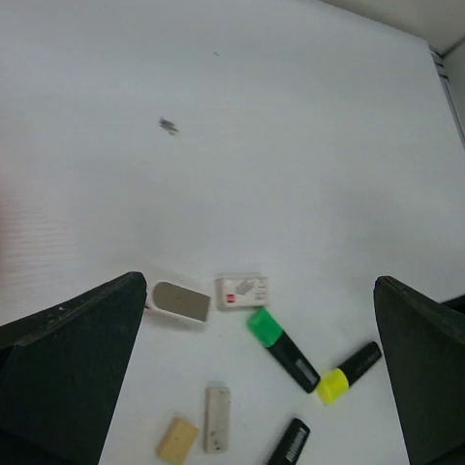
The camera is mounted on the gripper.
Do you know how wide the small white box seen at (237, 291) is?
around 3.2 centimetres
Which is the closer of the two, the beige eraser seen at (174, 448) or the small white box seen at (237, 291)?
the beige eraser
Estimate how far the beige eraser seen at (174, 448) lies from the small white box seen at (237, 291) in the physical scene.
around 14.6 centimetres
